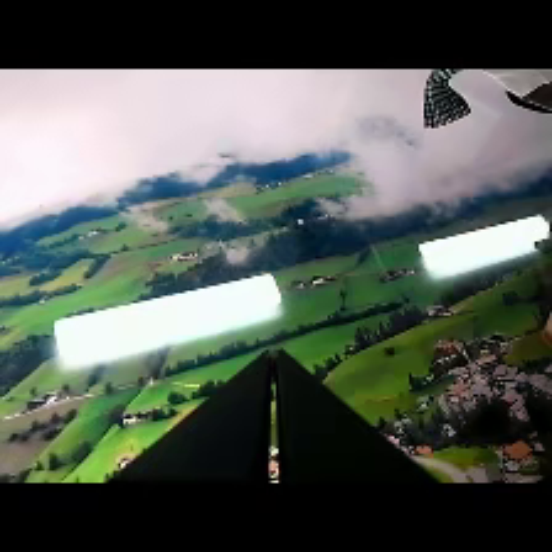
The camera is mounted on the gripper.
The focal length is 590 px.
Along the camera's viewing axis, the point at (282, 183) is 78.6 centimeters out.
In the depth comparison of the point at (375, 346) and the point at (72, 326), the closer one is the point at (72, 326).
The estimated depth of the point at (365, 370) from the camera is 70.4 centimeters.
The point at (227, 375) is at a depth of 64.5 centimeters.
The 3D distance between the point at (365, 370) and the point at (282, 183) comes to 26.9 centimeters.
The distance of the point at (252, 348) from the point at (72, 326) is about 19.6 centimeters.
